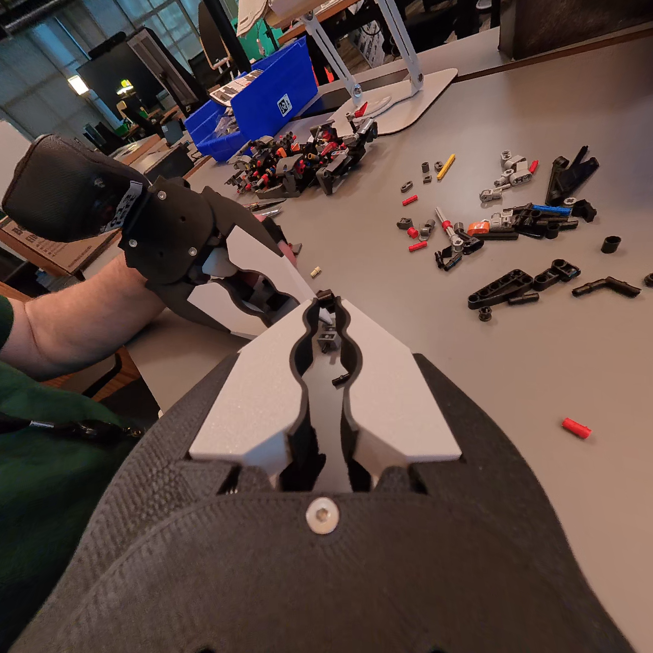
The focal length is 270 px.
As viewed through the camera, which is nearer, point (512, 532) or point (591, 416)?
point (512, 532)

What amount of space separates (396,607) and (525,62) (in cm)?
54.9

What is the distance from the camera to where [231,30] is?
0.92 meters

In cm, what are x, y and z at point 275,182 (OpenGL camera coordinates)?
(-8.3, 23.6, -44.9)

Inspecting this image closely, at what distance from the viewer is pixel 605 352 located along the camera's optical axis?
0.14m

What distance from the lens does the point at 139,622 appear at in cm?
3.8

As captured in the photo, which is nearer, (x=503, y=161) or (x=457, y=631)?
(x=457, y=631)

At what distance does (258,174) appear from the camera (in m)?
0.46

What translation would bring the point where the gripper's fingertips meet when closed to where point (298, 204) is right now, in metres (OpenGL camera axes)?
(-0.041, 0.162, -0.243)

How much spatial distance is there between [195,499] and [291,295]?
16.4 cm

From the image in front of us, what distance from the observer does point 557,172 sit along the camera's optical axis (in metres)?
0.22

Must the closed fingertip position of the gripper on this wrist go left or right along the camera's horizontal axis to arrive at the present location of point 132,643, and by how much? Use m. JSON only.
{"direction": "left", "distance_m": 0.026}

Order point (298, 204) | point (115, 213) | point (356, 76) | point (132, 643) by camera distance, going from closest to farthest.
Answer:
1. point (132, 643)
2. point (115, 213)
3. point (298, 204)
4. point (356, 76)

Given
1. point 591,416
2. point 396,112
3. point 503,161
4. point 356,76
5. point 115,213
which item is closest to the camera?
point 591,416

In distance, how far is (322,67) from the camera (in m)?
2.15

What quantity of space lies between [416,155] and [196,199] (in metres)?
0.28

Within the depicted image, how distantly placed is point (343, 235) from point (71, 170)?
23.1cm

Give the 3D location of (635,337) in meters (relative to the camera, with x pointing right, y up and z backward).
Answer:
(0.161, -0.006, -0.143)

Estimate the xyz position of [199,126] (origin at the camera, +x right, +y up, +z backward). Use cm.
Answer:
(-32.1, 50.6, -69.2)

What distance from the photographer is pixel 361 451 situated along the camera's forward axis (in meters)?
0.07

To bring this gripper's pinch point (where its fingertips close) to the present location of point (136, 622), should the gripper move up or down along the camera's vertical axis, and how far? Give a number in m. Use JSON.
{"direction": "down", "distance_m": 0.056}

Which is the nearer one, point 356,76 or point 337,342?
point 337,342

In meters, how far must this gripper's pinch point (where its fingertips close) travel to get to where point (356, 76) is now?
0.76

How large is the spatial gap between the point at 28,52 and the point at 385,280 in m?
8.10

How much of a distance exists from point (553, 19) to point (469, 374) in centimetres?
45.7

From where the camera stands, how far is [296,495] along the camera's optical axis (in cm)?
5.2

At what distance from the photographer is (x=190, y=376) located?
0.28 m
